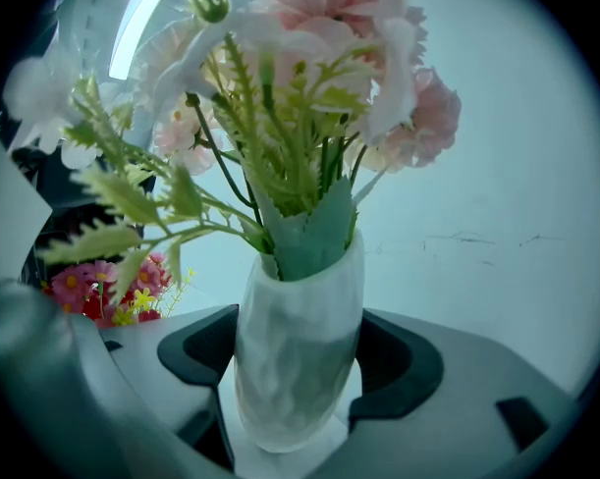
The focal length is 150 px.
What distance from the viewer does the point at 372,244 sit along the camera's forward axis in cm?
16.3

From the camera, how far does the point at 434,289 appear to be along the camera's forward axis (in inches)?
5.08

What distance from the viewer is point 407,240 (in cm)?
14.3

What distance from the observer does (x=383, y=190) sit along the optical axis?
0.486ft

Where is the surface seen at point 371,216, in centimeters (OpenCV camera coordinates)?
(8.2, -2.6, 16.0)

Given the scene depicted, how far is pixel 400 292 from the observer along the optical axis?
150 mm

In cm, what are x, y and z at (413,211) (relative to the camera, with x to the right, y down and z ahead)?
(12.3, -3.0, 13.6)

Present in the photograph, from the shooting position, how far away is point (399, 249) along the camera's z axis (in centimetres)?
14.8

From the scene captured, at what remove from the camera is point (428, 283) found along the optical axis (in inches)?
5.22

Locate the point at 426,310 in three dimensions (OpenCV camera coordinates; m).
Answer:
(0.150, 0.084, 0.134)

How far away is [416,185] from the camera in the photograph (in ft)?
0.43

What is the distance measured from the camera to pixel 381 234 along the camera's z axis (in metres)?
0.16
